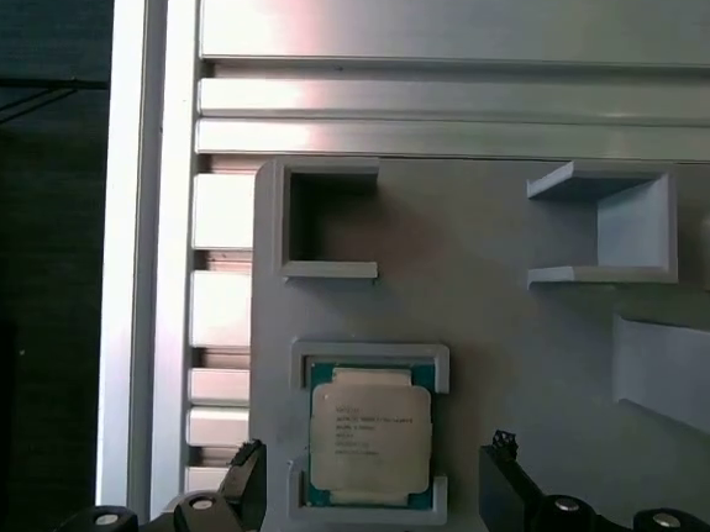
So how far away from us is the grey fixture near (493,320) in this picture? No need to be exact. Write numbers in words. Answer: eight inches
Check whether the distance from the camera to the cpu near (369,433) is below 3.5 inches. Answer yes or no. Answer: no
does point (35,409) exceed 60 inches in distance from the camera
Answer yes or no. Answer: no
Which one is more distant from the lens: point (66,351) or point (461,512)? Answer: point (66,351)
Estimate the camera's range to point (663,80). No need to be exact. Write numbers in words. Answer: eight inches
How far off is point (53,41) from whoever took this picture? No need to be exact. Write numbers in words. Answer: forty-two inches
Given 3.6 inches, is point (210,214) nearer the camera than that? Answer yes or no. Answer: no
